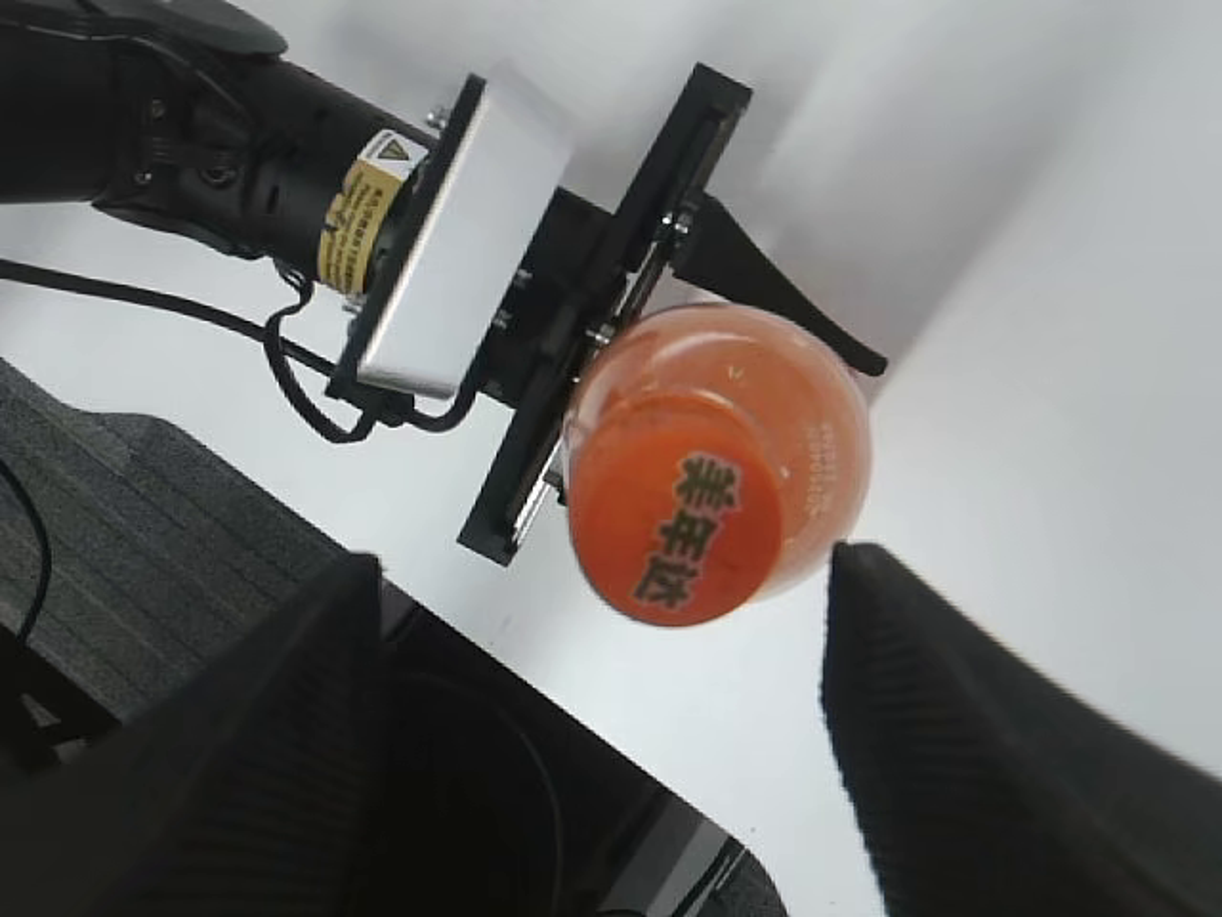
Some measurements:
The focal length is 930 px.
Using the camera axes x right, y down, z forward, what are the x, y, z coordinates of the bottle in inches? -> (0.6, 0.0, 5.0)
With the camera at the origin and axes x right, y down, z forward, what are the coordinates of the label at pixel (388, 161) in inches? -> (-2.5, -2.9, 10.4)
